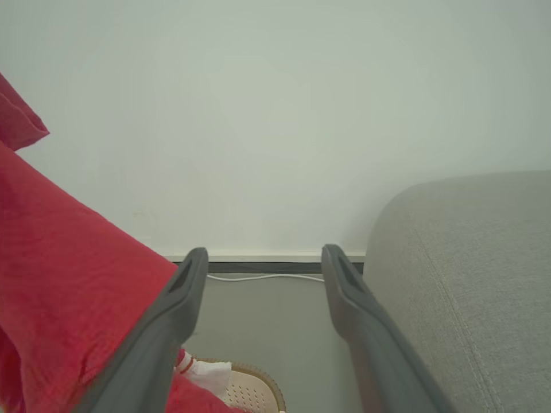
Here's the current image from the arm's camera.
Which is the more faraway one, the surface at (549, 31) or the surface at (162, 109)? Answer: the surface at (162, 109)
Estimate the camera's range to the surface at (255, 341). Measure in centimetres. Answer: 61.9cm
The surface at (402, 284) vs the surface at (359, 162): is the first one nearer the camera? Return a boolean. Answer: true
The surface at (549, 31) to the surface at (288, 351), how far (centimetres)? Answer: 71.2cm
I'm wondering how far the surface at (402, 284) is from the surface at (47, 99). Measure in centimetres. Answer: 77.5cm
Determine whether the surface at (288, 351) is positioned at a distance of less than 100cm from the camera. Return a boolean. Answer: true
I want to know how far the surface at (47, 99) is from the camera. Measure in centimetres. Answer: 60.0cm
